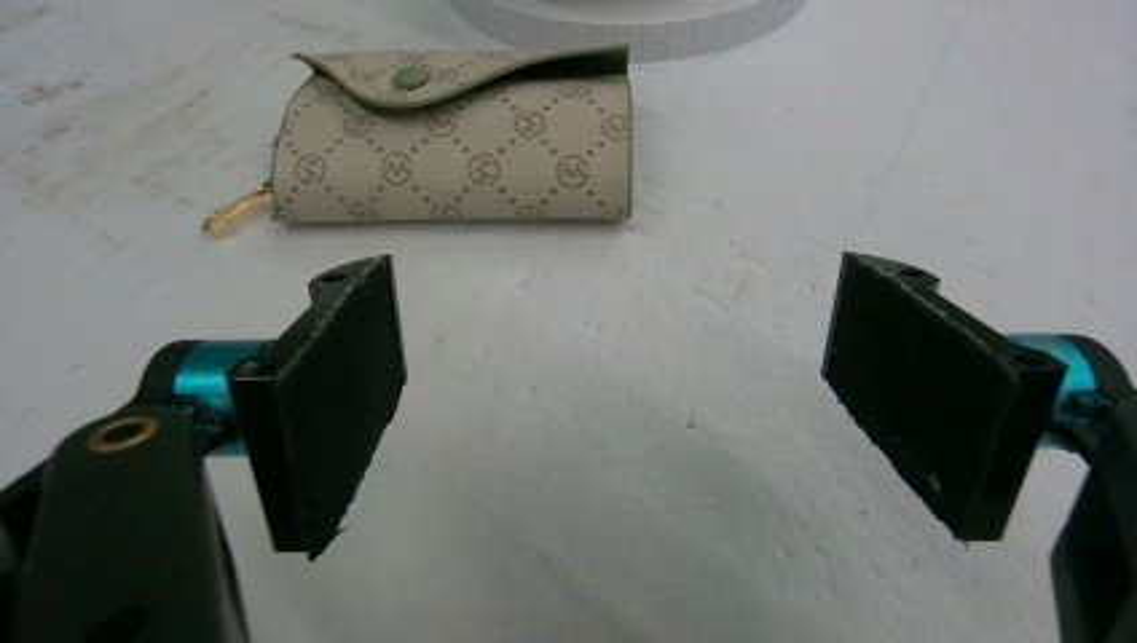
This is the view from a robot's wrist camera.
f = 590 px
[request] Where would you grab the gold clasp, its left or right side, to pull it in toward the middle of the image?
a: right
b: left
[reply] a
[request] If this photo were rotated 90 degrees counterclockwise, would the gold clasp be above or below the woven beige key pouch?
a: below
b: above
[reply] a
